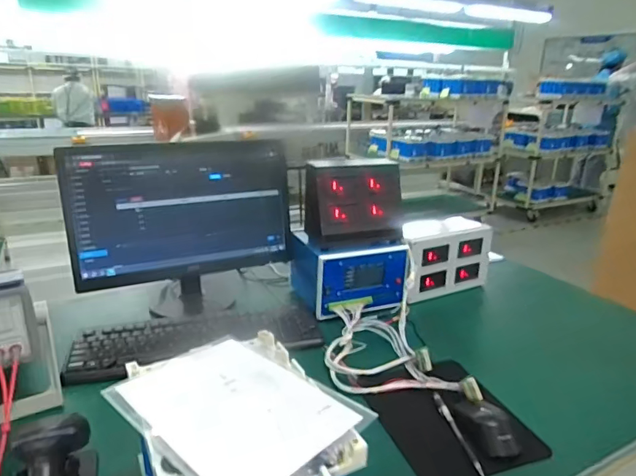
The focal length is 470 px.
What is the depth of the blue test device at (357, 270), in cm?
102.4
